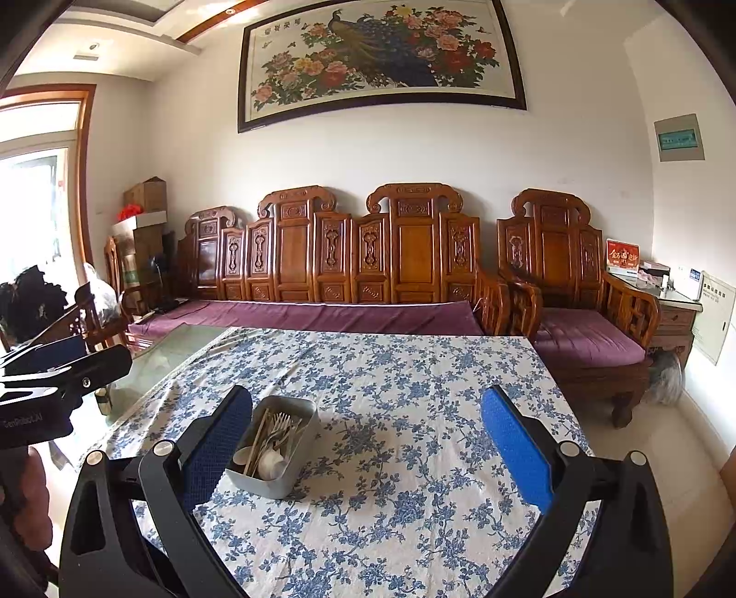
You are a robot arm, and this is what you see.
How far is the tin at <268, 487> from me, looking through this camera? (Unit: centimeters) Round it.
Depth: 34 centimeters.
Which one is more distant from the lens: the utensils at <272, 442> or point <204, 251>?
I think point <204, 251>.
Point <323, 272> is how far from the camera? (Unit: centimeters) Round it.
Its depth is about 158 centimeters.
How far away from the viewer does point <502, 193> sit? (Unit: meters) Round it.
Around 1.34 meters.
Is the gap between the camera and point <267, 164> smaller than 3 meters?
yes
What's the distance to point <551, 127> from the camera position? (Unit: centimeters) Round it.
Its depth is about 112 centimeters.
